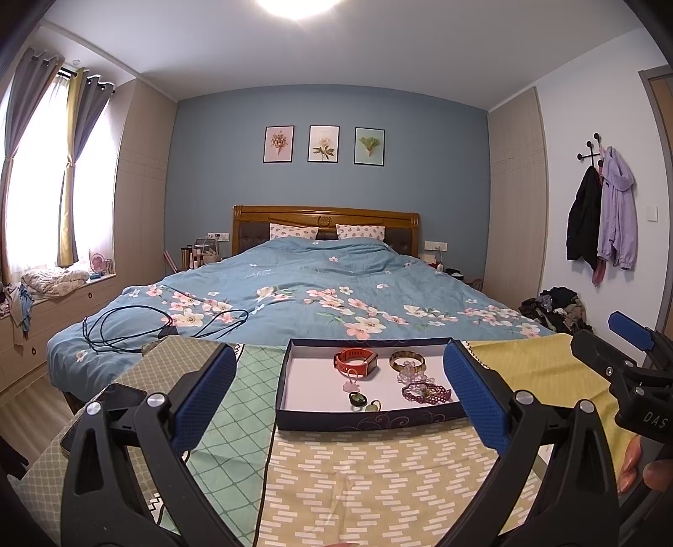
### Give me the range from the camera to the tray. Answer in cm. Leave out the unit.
26

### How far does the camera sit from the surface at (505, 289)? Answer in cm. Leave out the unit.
218

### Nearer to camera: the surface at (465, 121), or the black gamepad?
not in the image

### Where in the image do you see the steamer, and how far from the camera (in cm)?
no steamer in this image

